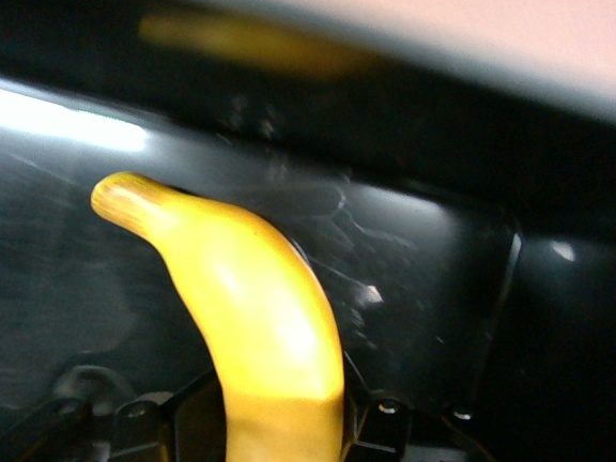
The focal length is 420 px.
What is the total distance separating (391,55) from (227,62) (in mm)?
36

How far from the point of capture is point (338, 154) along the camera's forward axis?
5.75 inches

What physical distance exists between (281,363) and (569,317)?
9.9 cm

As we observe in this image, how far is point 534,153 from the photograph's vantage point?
0.306 ft

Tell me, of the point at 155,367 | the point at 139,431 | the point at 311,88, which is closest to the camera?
the point at 311,88

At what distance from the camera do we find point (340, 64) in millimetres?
73

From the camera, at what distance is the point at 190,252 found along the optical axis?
119 mm

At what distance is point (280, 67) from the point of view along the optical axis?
81mm

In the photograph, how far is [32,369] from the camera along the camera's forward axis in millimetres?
154

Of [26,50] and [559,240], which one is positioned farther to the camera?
[559,240]

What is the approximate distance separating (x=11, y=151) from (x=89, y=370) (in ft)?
0.277

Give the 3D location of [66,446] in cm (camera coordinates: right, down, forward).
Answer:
(-5.7, 5.1, 9.8)

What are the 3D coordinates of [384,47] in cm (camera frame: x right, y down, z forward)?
(1.2, -2.8, 6.3)

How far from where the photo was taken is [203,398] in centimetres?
12.3

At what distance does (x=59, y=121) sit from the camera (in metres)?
0.147

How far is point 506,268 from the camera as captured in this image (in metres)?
0.163

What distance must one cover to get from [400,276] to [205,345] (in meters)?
0.079

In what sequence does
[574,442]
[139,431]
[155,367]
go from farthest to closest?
1. [155,367]
2. [574,442]
3. [139,431]

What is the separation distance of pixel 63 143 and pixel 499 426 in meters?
0.165

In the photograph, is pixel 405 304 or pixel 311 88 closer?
pixel 311 88

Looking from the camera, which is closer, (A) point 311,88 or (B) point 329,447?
(A) point 311,88

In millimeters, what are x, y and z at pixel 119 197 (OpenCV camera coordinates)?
(-58, -10, 126)

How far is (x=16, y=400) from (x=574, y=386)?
7.76 inches
